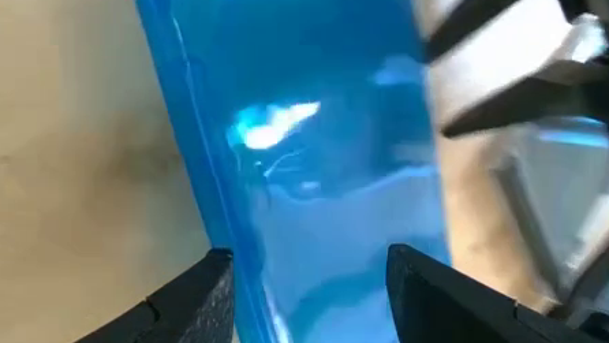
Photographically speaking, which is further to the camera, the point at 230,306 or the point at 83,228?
the point at 83,228

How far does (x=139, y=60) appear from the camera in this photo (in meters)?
0.141

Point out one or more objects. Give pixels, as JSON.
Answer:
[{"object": "glossy blue jewel case", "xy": [296, 197]}]

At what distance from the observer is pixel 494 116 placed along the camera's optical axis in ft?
0.716

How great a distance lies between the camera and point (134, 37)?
0.456 ft

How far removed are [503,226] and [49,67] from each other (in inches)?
11.11

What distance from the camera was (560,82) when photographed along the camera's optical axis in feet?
0.672

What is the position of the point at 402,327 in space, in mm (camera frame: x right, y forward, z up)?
(20, 95, -33)

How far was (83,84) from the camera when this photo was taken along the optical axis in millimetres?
129

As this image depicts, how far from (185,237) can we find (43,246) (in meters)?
0.047

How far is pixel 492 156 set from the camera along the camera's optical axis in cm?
28.6

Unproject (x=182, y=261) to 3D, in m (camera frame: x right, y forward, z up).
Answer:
(-0.044, 0.156, -0.033)

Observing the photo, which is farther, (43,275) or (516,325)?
(43,275)

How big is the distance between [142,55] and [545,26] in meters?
0.292

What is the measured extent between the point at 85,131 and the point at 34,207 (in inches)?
1.06

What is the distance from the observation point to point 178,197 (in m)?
0.153

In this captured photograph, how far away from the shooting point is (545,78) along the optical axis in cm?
21.1

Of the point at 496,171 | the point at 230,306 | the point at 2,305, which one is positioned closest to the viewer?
the point at 230,306
